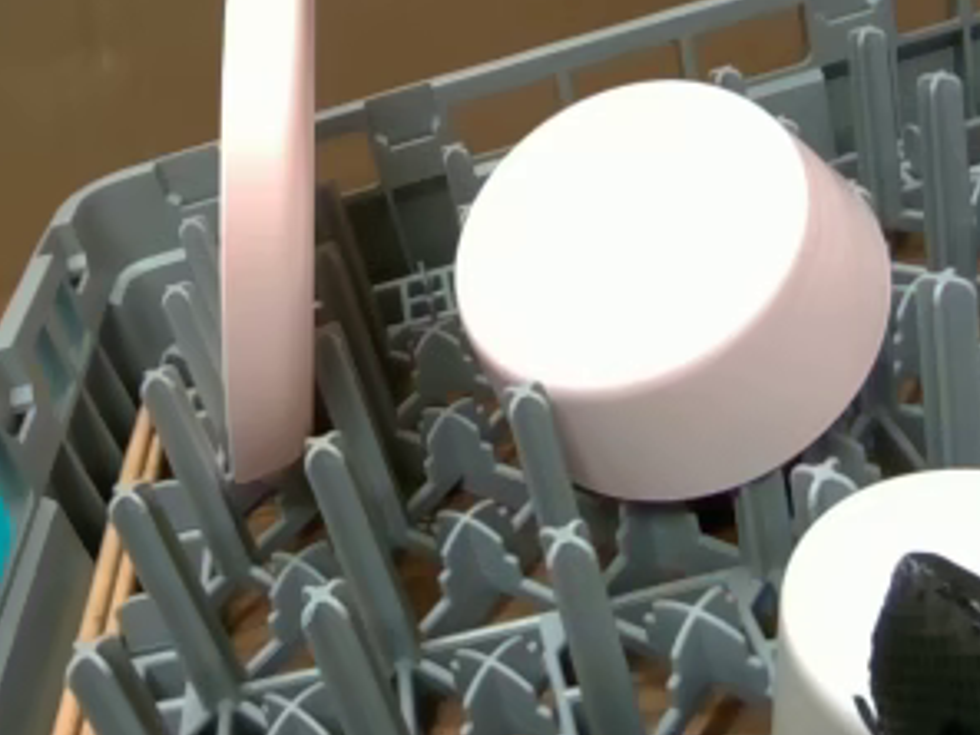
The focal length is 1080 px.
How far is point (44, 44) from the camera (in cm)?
59.3
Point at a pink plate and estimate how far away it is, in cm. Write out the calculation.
Position in the image: (269, 54)
Edge pixels: (223, 193), (312, 193)
Size in the image = 312 - 223 = 89 px
Real size ≈ 2.3 cm
Depth = focal length × real size / size in the image = 1080 × 2.3 / 89 = 27.9 cm
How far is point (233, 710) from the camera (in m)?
0.299
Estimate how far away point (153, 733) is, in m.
0.234
